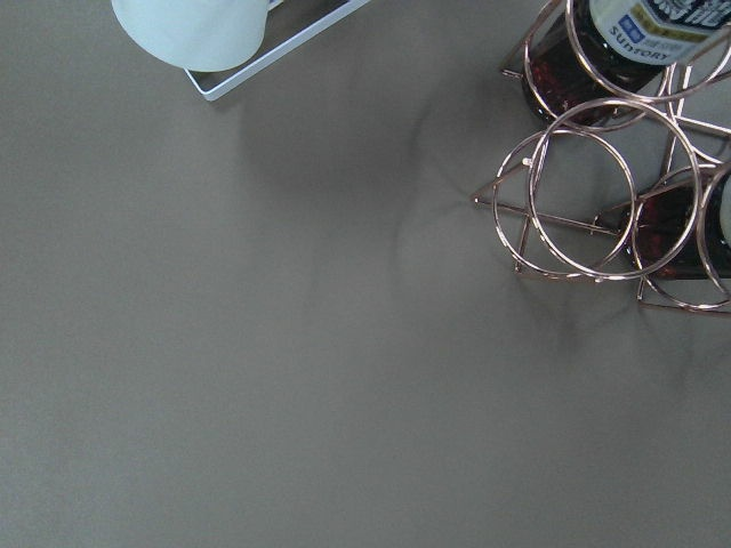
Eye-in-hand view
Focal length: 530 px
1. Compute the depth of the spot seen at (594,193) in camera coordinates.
37.6 centimeters
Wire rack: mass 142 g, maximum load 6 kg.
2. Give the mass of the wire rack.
142 g
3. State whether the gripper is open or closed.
Can't tell; no gripper is visible.
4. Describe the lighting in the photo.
The lighting is dim and soft, with faint shadows on the surface.
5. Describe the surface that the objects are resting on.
The objects are on a plain, smooth grey surface.
